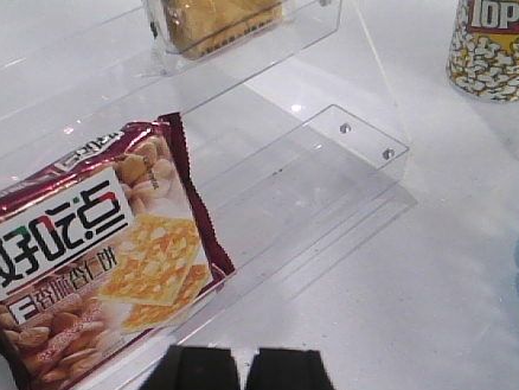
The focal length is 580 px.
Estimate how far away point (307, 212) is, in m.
0.444
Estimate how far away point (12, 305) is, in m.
0.288
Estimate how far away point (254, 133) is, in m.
0.508
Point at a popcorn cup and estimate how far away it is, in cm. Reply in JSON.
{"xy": [500, 59], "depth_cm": 48.8}
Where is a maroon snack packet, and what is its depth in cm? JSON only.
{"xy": [90, 255], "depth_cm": 30.5}
